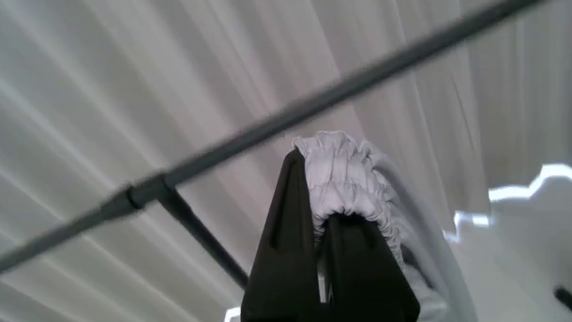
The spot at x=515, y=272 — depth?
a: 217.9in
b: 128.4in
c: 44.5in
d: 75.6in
c
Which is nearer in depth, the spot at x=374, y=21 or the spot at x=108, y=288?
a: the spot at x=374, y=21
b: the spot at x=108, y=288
a
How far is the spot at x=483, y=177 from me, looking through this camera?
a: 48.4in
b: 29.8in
a
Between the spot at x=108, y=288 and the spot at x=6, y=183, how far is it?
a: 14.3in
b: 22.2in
b
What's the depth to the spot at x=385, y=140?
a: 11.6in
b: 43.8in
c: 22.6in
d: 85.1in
b
